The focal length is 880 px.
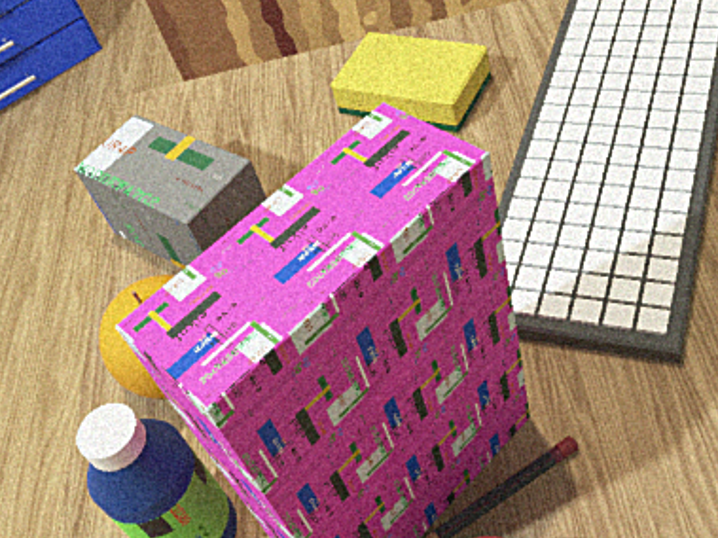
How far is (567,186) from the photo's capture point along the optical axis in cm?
59.4

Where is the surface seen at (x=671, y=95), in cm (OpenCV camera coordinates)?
(22.1, -12.3, 62.7)

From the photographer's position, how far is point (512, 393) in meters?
0.48

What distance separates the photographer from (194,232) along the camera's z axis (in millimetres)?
583

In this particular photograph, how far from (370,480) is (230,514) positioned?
126 millimetres

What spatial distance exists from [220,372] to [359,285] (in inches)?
2.40

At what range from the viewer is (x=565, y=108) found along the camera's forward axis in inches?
25.43

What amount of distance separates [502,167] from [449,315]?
277mm

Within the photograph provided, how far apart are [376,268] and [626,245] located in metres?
0.27

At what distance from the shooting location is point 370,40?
2.386 feet

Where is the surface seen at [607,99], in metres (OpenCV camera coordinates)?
(0.179, -0.123, 0.639)

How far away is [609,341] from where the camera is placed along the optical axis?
51.5 cm

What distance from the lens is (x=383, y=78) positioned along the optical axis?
0.69m

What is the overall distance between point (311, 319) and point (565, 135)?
36.3 centimetres

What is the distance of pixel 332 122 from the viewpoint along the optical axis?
72.0cm

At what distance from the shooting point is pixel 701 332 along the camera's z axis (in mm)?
520

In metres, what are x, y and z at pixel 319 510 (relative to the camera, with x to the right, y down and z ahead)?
(-0.017, 0.106, 0.388)
